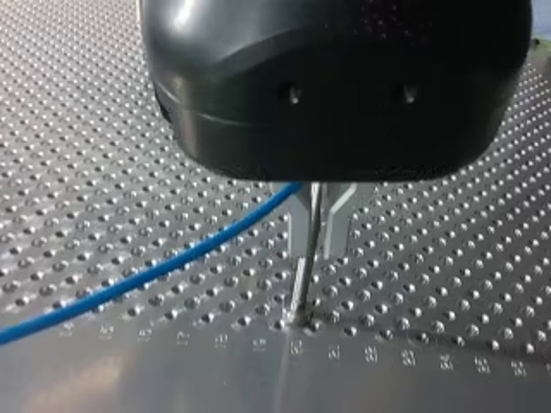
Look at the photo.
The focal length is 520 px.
Depth to point <357, 351>, please. I need it in centimetres. Leave out the unit. Answer: 27.7
Estimate the distance between the camera and the thin post at <302, 288>. I need it in centimetres. Leave out the unit. Answer: 27.9
I need to know which of point <365, 334> and point <417, 243> is farther from the camera. Answer: point <417, 243>
Less than 14 cm between the lens and point <92, 272>? Answer: no
Point <204, 188>: less than 30 cm from camera? Answer: no
